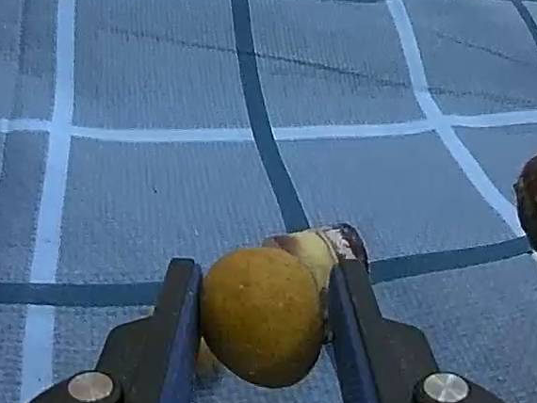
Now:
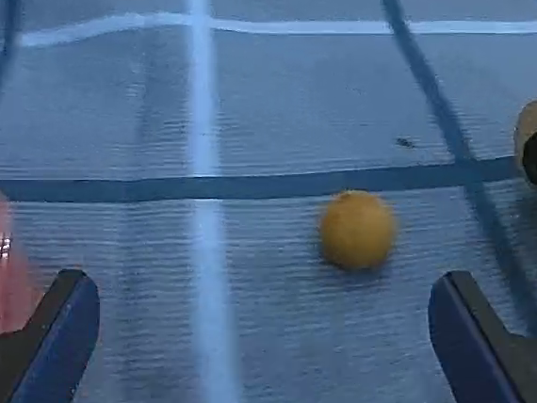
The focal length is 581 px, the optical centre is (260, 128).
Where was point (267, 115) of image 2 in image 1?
[113, 223]
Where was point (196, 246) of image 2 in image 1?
[27, 350]
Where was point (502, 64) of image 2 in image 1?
[367, 168]
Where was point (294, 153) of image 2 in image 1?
[134, 262]
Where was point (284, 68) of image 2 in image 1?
[138, 176]
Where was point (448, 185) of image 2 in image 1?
hidden
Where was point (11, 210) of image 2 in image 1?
out of view
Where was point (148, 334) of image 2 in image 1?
out of view
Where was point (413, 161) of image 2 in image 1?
hidden
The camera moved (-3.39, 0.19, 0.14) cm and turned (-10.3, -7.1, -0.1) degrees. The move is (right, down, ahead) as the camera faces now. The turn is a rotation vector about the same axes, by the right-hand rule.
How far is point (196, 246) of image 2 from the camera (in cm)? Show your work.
In image 1: (27, 350)
Lens distortion: too large to triangulate
Estimated depth ≈ 19.3 cm
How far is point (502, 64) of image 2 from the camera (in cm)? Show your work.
In image 1: (367, 168)
Lens distortion: too large to triangulate
Estimated depth ≈ 27.5 cm
